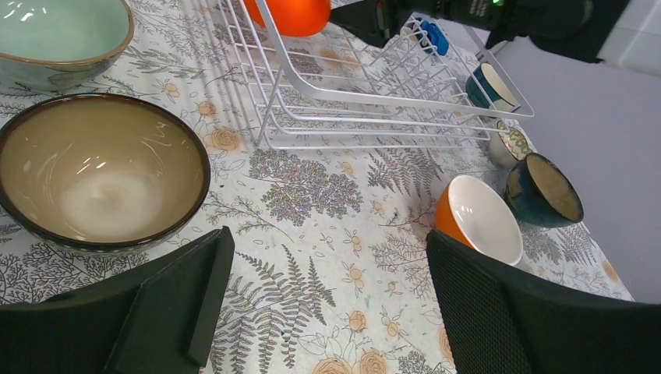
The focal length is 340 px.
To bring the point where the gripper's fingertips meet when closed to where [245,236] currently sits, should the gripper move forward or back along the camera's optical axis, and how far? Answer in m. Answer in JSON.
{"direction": "forward", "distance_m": 0.139}

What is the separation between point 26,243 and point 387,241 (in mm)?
301

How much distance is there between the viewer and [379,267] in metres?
0.344

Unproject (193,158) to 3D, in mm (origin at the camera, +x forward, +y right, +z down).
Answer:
(239, -99, -23)

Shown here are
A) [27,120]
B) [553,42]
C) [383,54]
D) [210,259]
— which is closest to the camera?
[210,259]

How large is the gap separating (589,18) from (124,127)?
1.200 ft

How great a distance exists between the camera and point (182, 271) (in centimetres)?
9.9

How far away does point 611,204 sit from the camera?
675 millimetres

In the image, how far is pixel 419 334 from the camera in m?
0.326

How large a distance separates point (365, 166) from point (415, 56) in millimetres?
359

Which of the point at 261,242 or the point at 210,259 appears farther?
the point at 261,242

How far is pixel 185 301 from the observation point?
10.1cm

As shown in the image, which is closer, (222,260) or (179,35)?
(222,260)

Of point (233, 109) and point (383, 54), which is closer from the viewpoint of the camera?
point (233, 109)

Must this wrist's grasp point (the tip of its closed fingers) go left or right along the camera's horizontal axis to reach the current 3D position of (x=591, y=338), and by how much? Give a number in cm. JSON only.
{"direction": "right", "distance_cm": 4.5}

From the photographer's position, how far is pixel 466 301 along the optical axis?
0.104 meters

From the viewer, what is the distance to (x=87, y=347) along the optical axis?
61 mm

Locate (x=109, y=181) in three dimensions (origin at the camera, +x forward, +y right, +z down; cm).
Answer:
(24.3, -16.3, -0.7)

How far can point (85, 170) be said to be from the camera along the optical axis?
232 mm

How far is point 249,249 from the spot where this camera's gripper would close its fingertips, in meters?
0.153

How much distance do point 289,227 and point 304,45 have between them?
0.980 feet

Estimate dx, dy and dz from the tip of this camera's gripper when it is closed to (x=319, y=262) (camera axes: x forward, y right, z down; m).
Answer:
(0.161, -0.009, 0.048)

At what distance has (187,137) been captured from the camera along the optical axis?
24.1cm

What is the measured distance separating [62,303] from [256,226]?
0.236 m

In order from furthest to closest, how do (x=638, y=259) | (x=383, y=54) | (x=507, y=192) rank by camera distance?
(x=638, y=259) → (x=383, y=54) → (x=507, y=192)

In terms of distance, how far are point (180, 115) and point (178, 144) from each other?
0.088 m

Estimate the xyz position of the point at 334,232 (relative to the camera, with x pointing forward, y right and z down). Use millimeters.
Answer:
(338, 2, 42)
